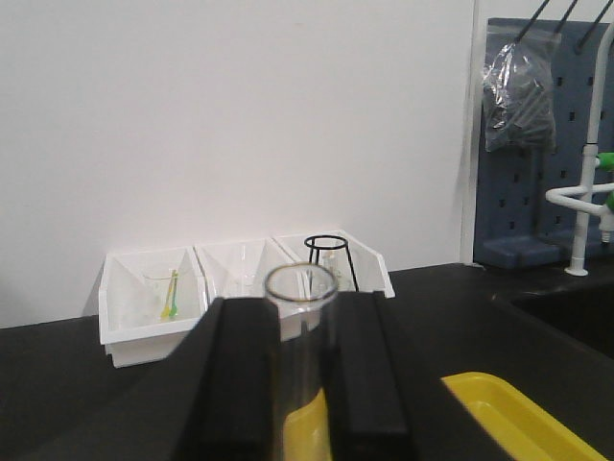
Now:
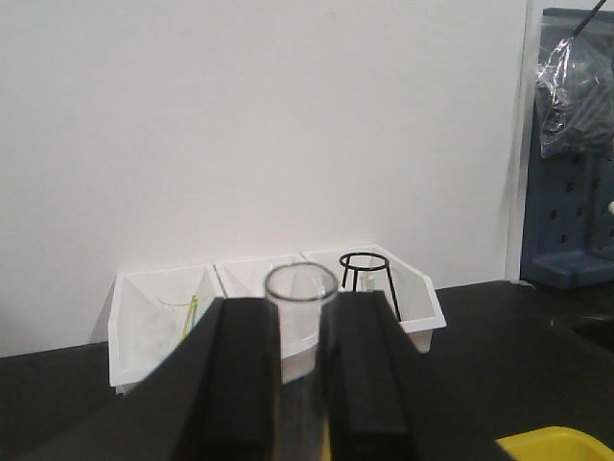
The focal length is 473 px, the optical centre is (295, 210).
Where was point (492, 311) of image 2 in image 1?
[443, 288]
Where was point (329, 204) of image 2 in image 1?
[297, 193]
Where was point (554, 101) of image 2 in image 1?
[497, 101]
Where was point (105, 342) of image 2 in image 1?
[95, 315]
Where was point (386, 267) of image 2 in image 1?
[345, 247]
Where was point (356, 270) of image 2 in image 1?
[318, 249]
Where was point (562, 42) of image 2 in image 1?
[505, 48]
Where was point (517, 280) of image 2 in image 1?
[470, 263]
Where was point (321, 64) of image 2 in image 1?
[288, 68]
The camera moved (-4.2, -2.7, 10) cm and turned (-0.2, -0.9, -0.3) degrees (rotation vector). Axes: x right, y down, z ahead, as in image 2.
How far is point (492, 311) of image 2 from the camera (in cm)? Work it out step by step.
Same point in image 1: (443, 288)
Lens distortion: small
Without the rotation = (443, 288) rotated by (0.2, 0.9, 0.3) degrees = (451, 287)
Shift in x = 451 - 492 = -41 px
Pixels from centre = 451 - 295 = 156 px
Depth = (focal length × move right - pixels from centre × move ahead) / shift = (473 × (-4.2) - 156 × 10) / (-41) = (-1986.6 - 1560) / (-41) = -3546.6 / (-41) = 86.5 cm
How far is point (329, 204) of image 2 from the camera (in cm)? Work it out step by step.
Same point in image 1: (297, 193)
Lens distortion: small
Without the rotation = (297, 193) rotated by (0.2, 0.9, 0.3) degrees = (305, 191)
Shift in x = 305 - 329 = -24 px
Pixels from centre = 305 - 295 = 10 px
Depth = (focal length × move right - pixels from centre × move ahead) / shift = (473 × (-4.2) - 10 × 10) / (-24) = (-1986.6 - 100) / (-24) = -2086.6 / (-24) = 86.9 cm
